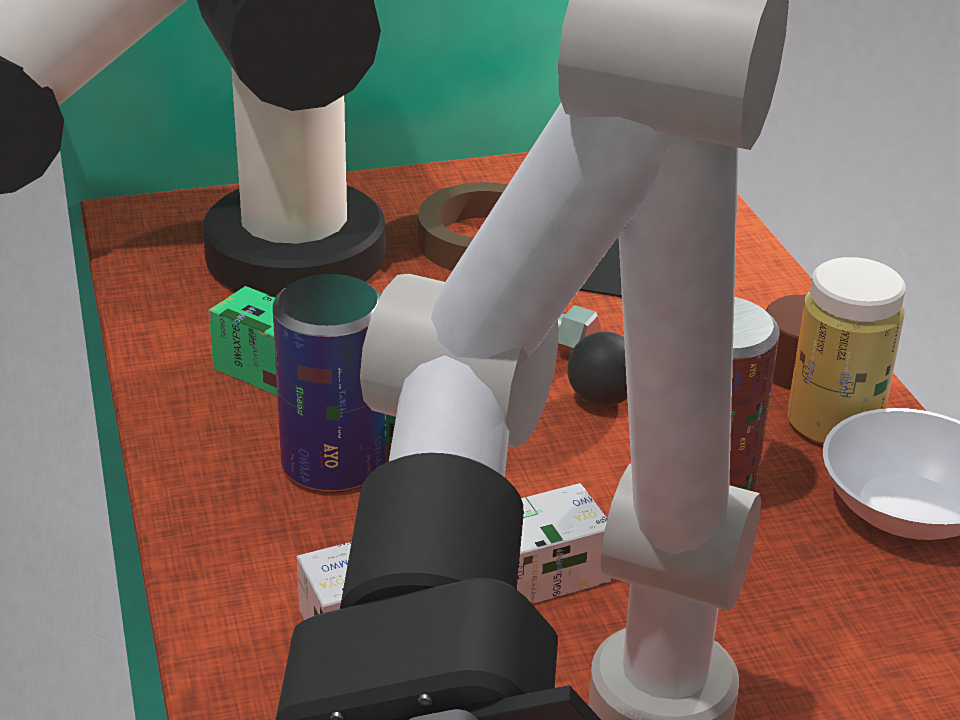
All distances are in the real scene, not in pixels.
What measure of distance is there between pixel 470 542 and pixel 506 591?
3.1 centimetres

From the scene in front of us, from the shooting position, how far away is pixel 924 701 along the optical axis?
2.866 ft

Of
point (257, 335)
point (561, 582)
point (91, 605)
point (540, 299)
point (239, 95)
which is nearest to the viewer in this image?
point (540, 299)

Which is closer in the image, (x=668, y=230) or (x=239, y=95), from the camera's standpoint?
(x=668, y=230)

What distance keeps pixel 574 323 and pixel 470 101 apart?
1.027ft

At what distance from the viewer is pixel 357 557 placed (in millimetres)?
576

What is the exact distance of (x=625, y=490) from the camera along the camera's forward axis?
77.7cm

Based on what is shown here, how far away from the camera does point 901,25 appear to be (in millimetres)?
3718

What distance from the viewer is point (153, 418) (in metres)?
1.07

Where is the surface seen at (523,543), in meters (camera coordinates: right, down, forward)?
(0.024, 0.102, 0.910)

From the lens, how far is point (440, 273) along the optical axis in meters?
1.23

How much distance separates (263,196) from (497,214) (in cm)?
60.1

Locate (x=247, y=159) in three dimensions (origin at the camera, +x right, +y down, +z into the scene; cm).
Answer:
(-16.6, -14.3, 116.8)

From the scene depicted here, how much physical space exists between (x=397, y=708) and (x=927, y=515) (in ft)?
1.80

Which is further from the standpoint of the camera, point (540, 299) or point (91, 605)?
point (91, 605)

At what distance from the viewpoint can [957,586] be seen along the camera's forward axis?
37.42 inches

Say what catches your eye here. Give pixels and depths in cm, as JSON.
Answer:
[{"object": "can", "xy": [325, 383], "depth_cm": 95.9}, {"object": "bowl", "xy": [899, 470], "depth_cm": 103.3}]

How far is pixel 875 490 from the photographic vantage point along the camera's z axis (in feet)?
3.34
